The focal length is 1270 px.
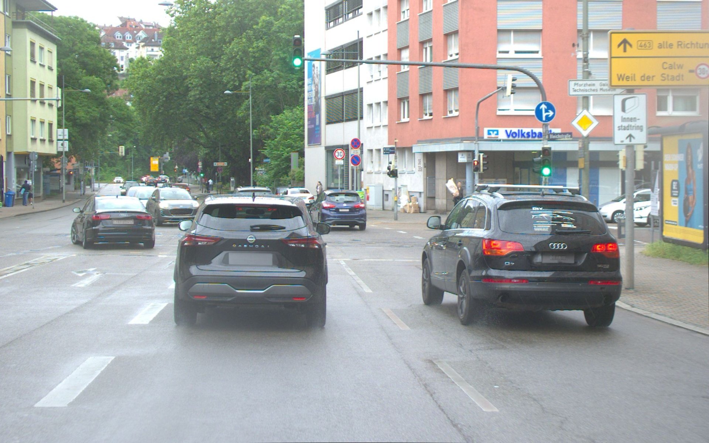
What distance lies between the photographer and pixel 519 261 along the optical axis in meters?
15.0

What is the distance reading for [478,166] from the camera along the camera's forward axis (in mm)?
64138

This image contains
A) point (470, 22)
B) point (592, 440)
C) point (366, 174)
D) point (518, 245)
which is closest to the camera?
point (592, 440)

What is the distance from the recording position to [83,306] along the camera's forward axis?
17.7 meters

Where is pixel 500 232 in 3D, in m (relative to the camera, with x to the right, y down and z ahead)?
(1.82, 0.19, 15.53)

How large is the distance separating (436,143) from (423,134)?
3041 millimetres

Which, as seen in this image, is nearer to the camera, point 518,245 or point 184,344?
point 184,344

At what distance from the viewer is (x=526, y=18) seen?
60.6 m

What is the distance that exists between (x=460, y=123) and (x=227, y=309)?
160ft

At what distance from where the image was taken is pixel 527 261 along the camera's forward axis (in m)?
15.0

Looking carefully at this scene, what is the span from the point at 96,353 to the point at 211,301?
1.77 m

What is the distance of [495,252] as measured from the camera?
1512 centimetres

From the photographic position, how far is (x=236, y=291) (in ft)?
46.3

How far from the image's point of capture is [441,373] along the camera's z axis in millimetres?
11664

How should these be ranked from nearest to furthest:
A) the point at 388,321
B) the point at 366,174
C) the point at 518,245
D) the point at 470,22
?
the point at 518,245 < the point at 388,321 < the point at 470,22 < the point at 366,174

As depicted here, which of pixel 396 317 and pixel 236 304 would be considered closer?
pixel 236 304

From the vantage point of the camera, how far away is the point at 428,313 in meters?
17.9

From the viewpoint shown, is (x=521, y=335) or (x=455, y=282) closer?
(x=521, y=335)

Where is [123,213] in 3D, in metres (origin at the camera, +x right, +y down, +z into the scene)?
(-5.98, -0.10, 33.10)

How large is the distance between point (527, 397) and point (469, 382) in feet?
2.63

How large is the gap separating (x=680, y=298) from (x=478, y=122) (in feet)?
133

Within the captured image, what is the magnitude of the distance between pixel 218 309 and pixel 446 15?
169 feet

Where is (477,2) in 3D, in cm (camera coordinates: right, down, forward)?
(600, -1017, 6041)
